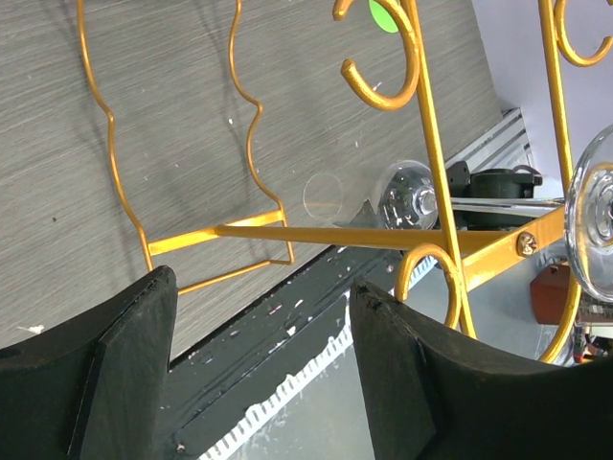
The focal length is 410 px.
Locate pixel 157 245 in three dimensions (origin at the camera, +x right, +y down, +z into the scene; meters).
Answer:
(-0.132, 0.014, 0.355)

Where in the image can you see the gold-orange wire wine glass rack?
(346, 232)

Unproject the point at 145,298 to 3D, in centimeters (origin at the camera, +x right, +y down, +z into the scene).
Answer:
(-4.4, 1.9, 10.9)

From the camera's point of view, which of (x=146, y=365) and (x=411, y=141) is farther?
(x=411, y=141)

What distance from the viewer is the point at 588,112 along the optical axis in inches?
28.77

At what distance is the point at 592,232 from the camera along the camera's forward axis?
17.7 cm

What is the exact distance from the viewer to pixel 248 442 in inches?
18.27

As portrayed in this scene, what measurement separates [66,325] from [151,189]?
330mm

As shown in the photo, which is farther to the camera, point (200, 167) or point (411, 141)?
point (411, 141)

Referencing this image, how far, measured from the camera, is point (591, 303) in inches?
30.37

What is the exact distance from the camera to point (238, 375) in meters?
0.458

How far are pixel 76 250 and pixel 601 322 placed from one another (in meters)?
0.853

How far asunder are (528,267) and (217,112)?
681mm

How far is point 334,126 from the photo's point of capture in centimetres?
53.7

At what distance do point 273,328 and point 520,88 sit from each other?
0.635 m

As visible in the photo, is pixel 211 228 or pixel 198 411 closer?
pixel 211 228

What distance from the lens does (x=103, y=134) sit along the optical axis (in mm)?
371

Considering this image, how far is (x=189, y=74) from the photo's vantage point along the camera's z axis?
419mm
